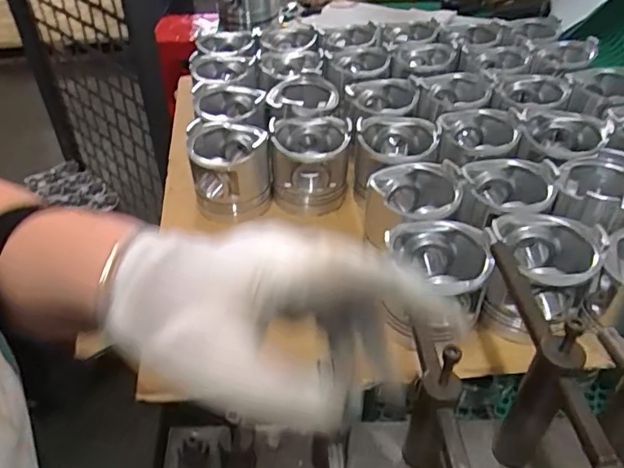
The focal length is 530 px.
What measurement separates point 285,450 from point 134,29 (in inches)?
39.53

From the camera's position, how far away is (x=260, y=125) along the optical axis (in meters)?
0.588

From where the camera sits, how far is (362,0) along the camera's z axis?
1400mm

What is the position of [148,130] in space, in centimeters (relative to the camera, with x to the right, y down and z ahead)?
(-39.3, -24.9, 124.9)

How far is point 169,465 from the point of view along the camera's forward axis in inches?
13.71

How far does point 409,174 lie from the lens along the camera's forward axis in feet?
1.740

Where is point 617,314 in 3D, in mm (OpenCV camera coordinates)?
(242, 64, 433)

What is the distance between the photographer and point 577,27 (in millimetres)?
1202

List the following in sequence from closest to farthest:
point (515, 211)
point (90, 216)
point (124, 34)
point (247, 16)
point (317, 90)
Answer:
point (90, 216) → point (515, 211) → point (317, 90) → point (247, 16) → point (124, 34)

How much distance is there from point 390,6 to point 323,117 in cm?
100.2

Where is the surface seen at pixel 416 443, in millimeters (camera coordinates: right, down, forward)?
(67, 135, 342)

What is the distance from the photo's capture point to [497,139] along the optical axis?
59.4 centimetres

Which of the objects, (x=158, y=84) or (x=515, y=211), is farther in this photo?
(x=158, y=84)

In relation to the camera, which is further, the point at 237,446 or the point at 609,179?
the point at 609,179

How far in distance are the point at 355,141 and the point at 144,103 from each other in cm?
81.0

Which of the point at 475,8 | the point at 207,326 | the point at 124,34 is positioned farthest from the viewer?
the point at 475,8

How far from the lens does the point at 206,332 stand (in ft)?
0.698

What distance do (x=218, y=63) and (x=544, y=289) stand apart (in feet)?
1.674

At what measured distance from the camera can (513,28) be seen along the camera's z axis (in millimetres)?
812

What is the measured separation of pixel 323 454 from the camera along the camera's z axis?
35.3 cm

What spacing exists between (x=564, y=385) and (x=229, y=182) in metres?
0.362

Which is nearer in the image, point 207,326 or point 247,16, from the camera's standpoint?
point 207,326

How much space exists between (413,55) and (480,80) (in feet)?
0.449
